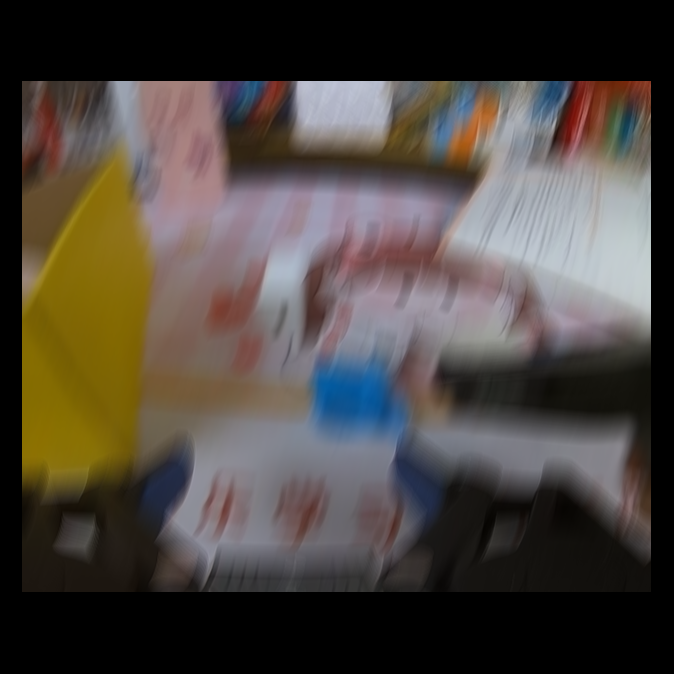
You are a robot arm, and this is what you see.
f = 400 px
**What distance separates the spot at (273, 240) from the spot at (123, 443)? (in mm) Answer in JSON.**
{"estimate_mm": 254}

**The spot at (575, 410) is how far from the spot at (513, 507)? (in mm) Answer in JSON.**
{"estimate_mm": 52}

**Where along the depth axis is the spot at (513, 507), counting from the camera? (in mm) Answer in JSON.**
{"estimate_mm": 85}

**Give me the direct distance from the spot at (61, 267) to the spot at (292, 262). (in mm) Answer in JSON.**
{"estimate_mm": 160}

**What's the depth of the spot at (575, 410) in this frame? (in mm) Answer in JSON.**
{"estimate_mm": 117}

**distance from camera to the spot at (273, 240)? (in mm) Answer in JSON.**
{"estimate_mm": 382}

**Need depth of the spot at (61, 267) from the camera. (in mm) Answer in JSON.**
{"estimate_mm": 140}

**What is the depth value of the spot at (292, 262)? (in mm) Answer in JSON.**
{"estimate_mm": 274}

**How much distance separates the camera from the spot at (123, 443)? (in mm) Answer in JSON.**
{"estimate_mm": 184}

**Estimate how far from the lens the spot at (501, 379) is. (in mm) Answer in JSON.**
{"estimate_mm": 142}

